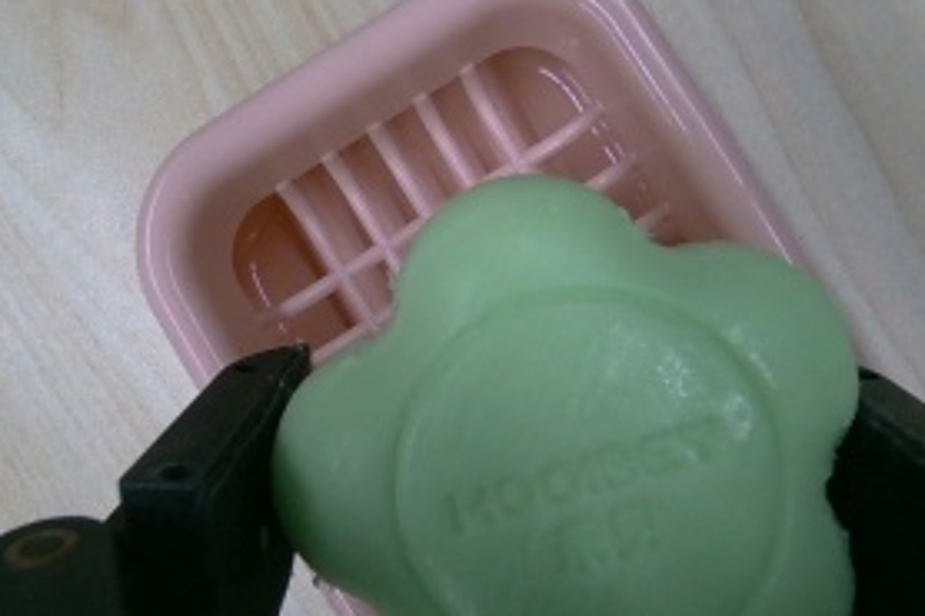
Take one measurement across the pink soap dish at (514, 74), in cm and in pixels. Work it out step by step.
True span ≈ 8.3 cm
Edge pixels: (141, 213), (698, 93)
Apparent span = sqrt((698 - 141)^2 + (213 - 93)^2) = 570 px
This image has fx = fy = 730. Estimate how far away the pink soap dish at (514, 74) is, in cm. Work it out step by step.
Distance = focal length * true span / apparent span = 730 * 8.3 / 570 = 10.6 cm
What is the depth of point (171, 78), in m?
0.138
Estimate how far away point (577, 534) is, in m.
0.069
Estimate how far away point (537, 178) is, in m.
0.076
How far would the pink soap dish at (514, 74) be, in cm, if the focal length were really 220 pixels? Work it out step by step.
Distance = focal length * true span / apparent span = 220 * 8.3 / 570 = 3.2 cm
